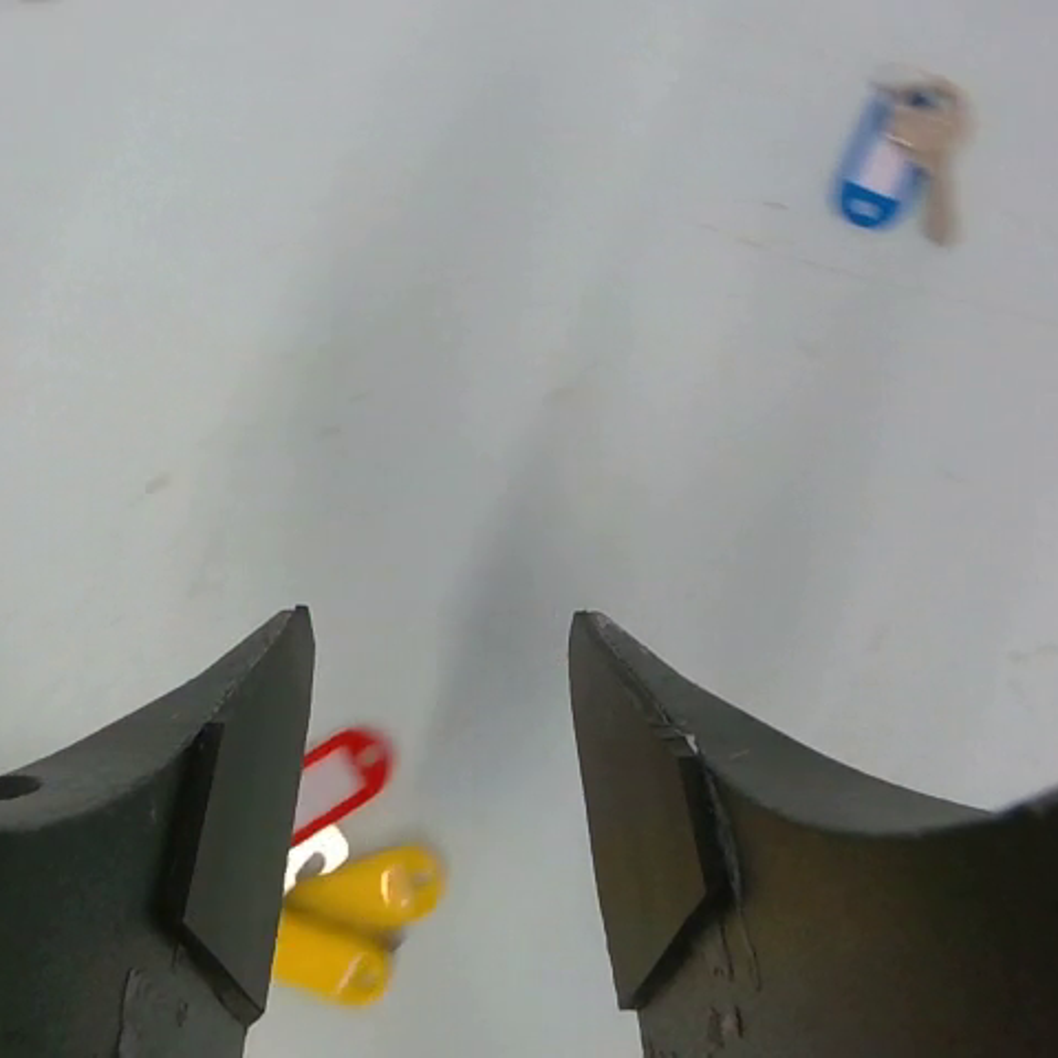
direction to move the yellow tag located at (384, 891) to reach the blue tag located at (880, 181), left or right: right
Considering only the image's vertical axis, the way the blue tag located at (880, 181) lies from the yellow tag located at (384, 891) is up.
